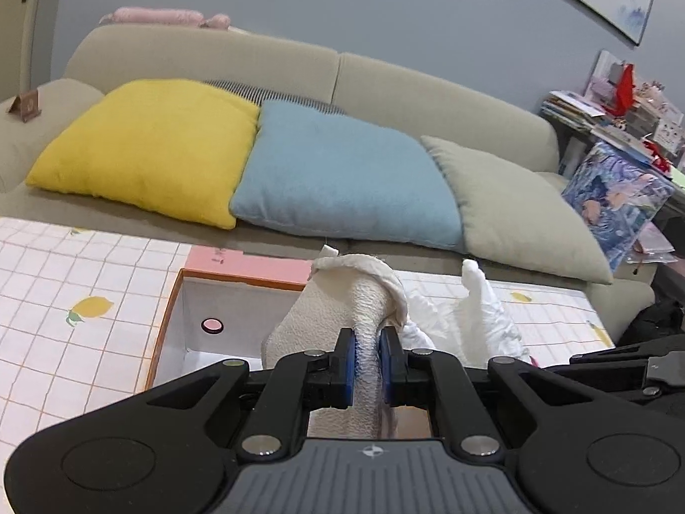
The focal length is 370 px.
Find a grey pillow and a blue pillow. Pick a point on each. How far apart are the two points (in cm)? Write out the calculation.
Grey pillow: at (515, 209), depth ≈ 72.5 cm
Blue pillow: at (341, 179), depth ≈ 61.4 cm
Gap in the image plane ≈ 34.7 cm
Depth gap = 72.5 − 61.4 = 11.1 cm
Straight-line distance = √(gap in the image plane² + depth gap²) = √(34.7² + 11.1²) = 36.4 cm
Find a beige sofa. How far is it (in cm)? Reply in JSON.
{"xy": [421, 89], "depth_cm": 121.4}
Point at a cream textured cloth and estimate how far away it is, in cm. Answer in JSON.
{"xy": [366, 309], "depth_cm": 14.9}
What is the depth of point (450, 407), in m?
0.072
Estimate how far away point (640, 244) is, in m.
0.897
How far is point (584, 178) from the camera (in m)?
0.987
